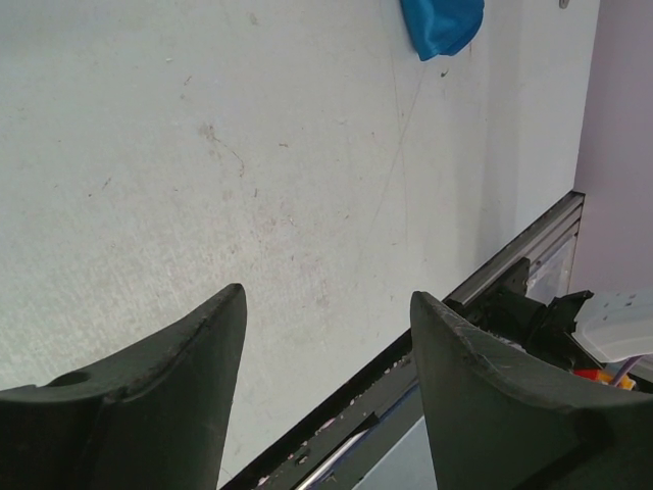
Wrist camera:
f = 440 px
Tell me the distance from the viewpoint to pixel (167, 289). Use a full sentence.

Relative to the camera, pixel (167, 289) sits at a depth of 26.9 centimetres.

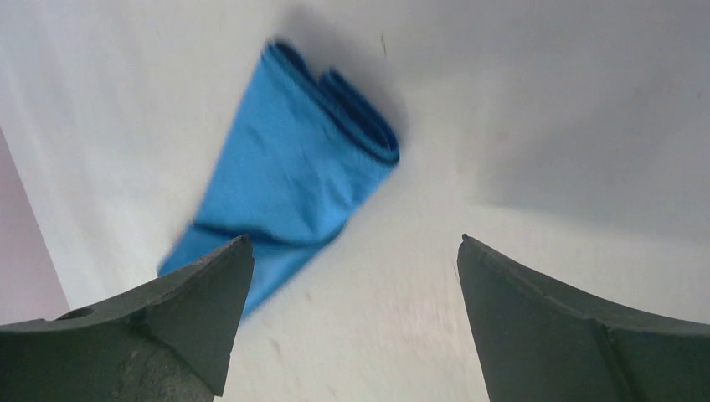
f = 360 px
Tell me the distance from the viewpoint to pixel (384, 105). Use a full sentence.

Relative to the camera, pixel (384, 105) sits at a depth of 17.6 centimetres.

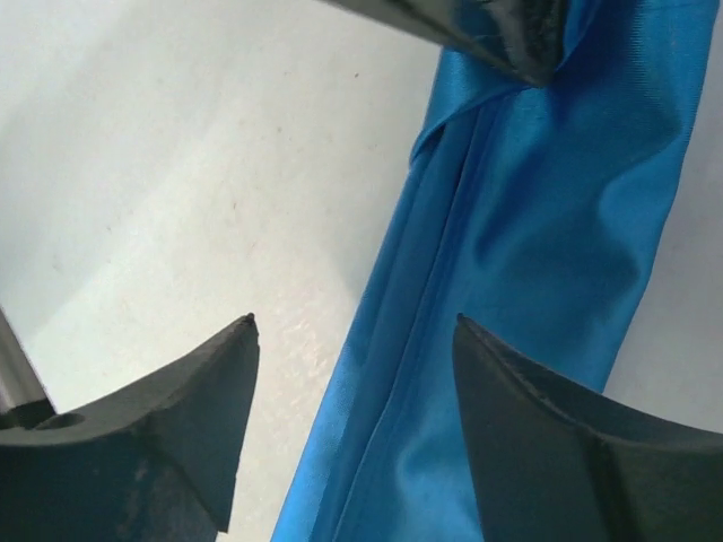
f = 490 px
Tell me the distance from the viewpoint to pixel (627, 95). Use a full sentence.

Relative to the camera, pixel (627, 95) sits at a depth of 13.8 centimetres.

